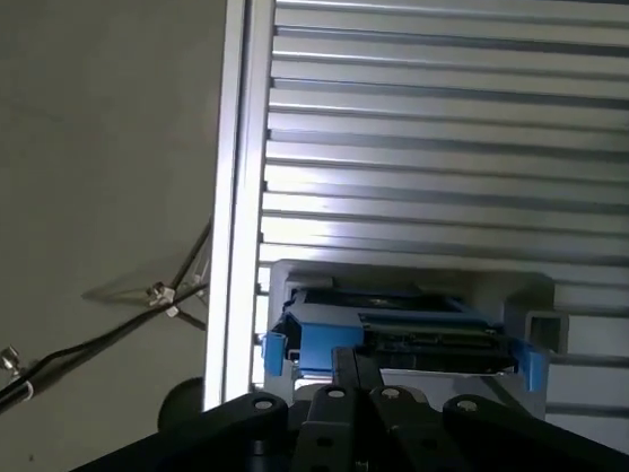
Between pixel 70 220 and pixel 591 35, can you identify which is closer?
pixel 591 35

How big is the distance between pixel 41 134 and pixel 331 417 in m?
1.345

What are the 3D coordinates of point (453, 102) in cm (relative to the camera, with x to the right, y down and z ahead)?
(10.7, -10.3, 33.5)

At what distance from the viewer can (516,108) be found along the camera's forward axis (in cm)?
33.3

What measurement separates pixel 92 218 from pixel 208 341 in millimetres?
999

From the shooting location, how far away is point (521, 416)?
9.7 centimetres

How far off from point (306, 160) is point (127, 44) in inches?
41.86

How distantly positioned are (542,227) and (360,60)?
0.190 meters

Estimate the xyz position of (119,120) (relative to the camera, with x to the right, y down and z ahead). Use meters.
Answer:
(-0.523, -0.310, 1.176)

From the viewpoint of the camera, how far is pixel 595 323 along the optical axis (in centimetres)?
34.0

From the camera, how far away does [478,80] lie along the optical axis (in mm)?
333

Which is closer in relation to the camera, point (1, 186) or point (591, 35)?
point (591, 35)

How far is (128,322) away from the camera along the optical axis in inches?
47.23

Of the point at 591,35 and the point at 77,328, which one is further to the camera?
the point at 77,328

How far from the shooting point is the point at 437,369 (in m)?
0.188

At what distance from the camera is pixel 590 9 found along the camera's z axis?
0.327 m

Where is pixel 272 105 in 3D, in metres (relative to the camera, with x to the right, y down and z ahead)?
(-0.032, -0.101, 0.340)

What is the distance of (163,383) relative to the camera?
1213 millimetres

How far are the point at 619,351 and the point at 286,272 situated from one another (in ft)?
0.874

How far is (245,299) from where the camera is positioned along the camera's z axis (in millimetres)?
348

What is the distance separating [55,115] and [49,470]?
965 mm
